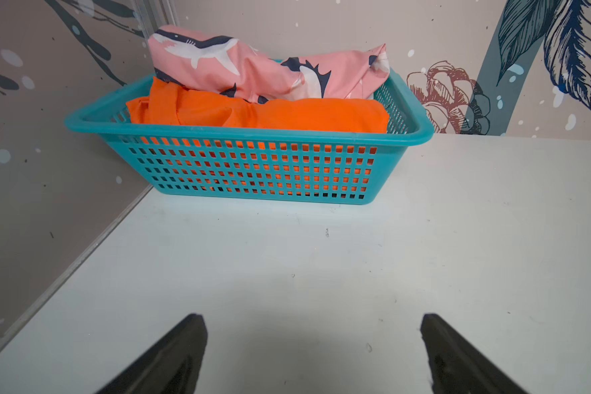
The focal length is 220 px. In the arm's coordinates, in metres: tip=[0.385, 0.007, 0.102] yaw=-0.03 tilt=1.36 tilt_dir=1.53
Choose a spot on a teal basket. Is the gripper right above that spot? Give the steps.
Teal basket: pixel (241, 134)
Spot straight below the gripper: (315, 387)
Offset right in the picture ≈ -0.065 m
Offset up in the picture ≈ 0.144 m
Picture right, in the arm's axes = (cos(yaw), sin(yaw)) = (cos(-0.03), sin(-0.03)) = (1.000, -0.030)
Picture up, in the arm's axes = (-sin(yaw), cos(yaw)) = (0.030, 1.000)
Move = offset right * picture right + offset up * picture up = -0.065 * (1.000, -0.030) + 0.144 * (0.030, 1.000) = (-0.061, 0.146) m
Goal = tip + move = (0.385, 0.007) + (-0.061, 0.146) = (0.324, 0.153) m
Distance to move = sqrt((-0.061)^2 + 0.146^2) = 0.158 m
Lined up (within 0.02 m)? 0.158 >= 0.02, so no
